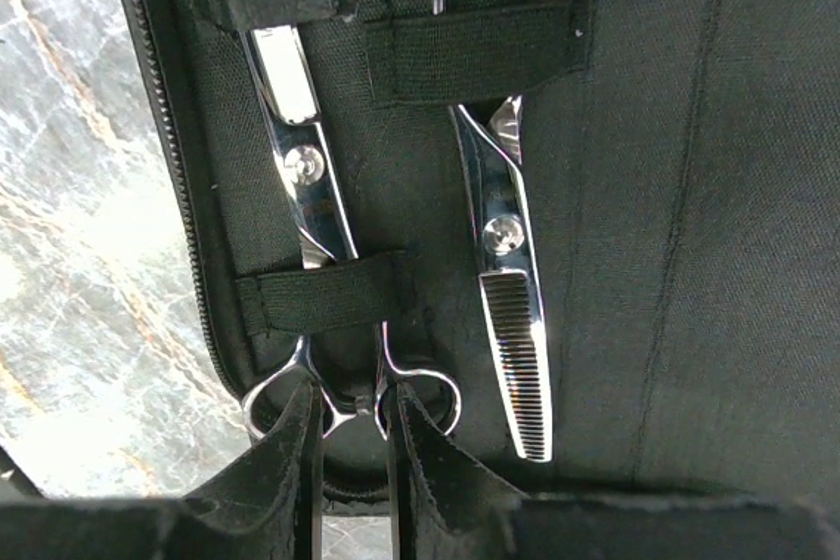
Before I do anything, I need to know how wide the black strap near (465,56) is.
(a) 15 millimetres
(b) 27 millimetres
(a)
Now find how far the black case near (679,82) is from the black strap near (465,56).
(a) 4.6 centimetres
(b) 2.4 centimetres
(a)
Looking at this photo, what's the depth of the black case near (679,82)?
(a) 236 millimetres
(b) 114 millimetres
(b)
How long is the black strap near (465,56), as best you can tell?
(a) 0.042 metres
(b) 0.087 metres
(a)
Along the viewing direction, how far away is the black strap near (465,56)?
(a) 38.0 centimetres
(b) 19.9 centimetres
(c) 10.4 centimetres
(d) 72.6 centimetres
(c)
